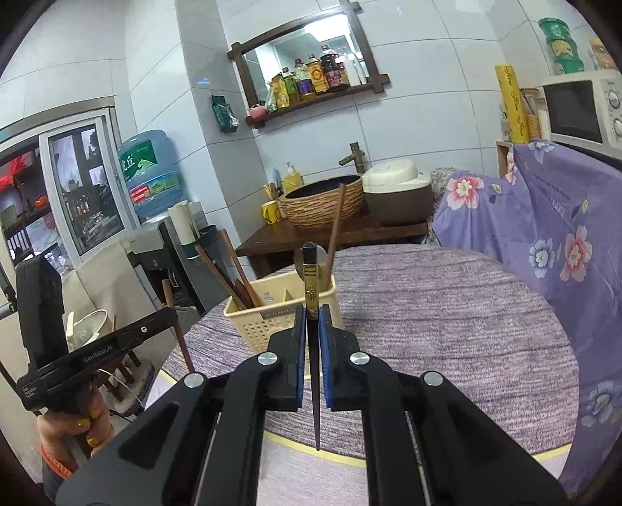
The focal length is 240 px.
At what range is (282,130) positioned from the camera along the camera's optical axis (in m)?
1.17

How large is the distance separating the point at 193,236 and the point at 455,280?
0.92 m

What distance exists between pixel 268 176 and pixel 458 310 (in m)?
1.22

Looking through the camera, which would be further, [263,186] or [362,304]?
[263,186]

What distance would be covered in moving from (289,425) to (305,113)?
1259mm

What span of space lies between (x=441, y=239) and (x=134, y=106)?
165.9cm

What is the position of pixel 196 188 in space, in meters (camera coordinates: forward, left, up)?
(1.016, 0.548, 0.298)

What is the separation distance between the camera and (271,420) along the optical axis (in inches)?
10.72

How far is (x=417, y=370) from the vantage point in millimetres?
282

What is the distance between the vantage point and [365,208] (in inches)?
36.83

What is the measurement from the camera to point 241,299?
31.7 centimetres

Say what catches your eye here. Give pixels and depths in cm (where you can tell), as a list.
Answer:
- gold band (310, 288)
- holder (268, 311): 27.0 cm

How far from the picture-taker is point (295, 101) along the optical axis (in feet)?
3.30

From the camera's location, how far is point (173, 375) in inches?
15.27

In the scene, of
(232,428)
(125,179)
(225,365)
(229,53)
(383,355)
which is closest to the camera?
(232,428)

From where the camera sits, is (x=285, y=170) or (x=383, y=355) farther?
(x=285, y=170)

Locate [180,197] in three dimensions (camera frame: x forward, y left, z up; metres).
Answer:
(0.989, 0.621, 0.256)

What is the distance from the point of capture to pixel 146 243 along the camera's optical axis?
2.880 feet
